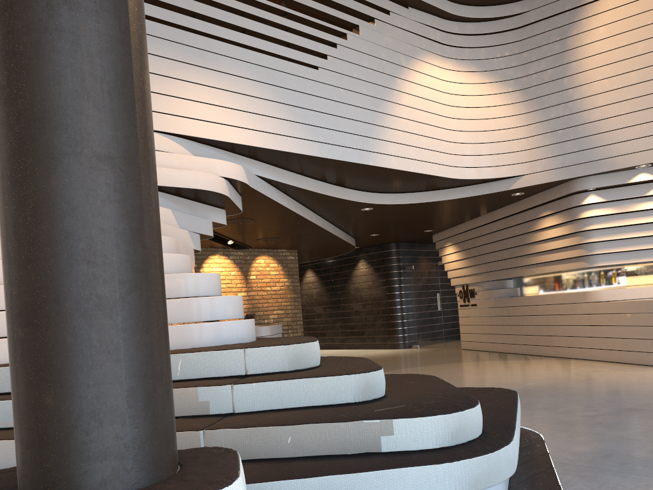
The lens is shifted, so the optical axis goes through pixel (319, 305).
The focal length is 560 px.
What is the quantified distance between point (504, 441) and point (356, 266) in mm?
12418

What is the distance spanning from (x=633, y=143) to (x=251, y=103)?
5.15 meters

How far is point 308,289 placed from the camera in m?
16.7

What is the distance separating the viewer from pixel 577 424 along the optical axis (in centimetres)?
461

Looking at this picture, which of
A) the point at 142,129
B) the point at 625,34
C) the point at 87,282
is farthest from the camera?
the point at 625,34

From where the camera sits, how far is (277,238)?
10.5m

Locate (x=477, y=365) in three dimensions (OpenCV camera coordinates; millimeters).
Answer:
(2620, 989, 9363)

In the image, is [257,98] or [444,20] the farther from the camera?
[444,20]

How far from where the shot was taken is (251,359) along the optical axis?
132 inches

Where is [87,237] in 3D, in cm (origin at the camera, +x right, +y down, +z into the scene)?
(-52, -15, 126)

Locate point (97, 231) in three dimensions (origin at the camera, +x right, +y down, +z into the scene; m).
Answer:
(-0.50, -0.17, 1.27)

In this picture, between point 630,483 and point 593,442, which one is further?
point 593,442

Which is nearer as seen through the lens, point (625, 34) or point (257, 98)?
point (257, 98)

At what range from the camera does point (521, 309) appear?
411 inches

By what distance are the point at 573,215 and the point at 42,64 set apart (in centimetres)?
847

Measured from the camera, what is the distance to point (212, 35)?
570 centimetres

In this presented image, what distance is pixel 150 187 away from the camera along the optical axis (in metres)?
1.40

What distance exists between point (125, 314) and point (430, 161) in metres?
7.20

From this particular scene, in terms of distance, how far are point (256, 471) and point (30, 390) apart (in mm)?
1508

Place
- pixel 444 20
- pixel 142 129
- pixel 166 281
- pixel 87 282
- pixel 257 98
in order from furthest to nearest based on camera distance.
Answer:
pixel 444 20 > pixel 257 98 > pixel 166 281 > pixel 142 129 > pixel 87 282

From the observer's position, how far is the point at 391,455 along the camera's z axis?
271cm

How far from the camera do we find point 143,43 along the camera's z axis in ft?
4.69

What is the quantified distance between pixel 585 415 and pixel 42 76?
4951mm
